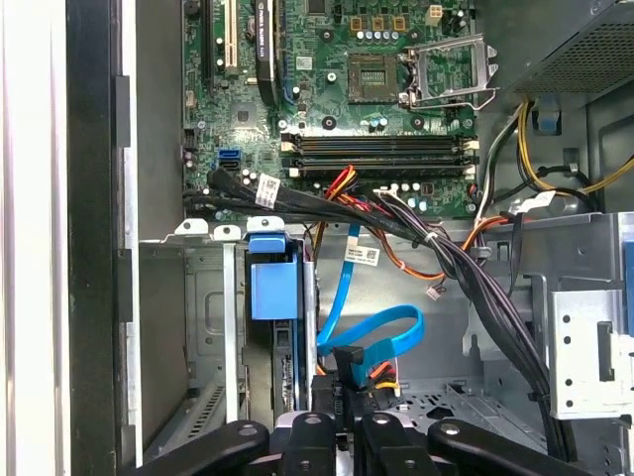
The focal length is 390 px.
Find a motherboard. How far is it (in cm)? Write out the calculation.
Pixel: (302, 89)
Edge pixels: (184, 107), (474, 109)
Size in pixels = sqrt((474 - 184)**2 + (109 - 107)**2) = 290 px
True size ~ 24.5 cm
Depth = focal length * true size / size in pixels = 390 * 24.5 / 290 = 32.9 cm
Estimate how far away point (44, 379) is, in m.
0.333
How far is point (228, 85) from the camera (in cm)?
32.5
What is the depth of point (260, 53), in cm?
26.0
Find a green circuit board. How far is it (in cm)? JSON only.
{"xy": [324, 47], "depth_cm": 33.3}
